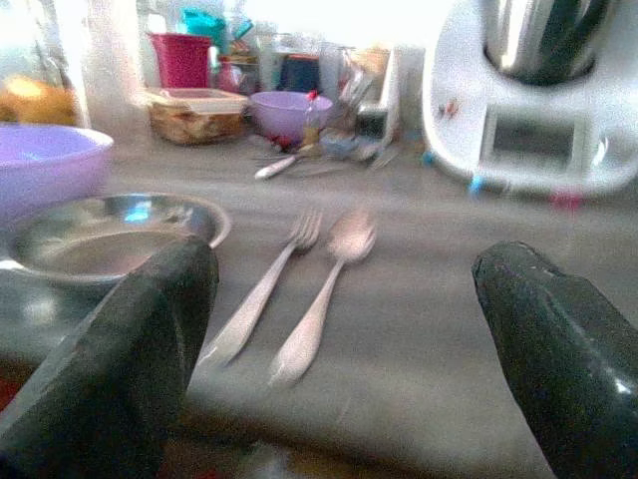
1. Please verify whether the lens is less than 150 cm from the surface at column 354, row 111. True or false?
true
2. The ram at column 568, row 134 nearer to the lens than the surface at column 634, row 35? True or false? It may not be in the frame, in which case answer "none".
none
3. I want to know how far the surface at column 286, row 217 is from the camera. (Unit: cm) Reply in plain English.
37.9 cm, roughly.
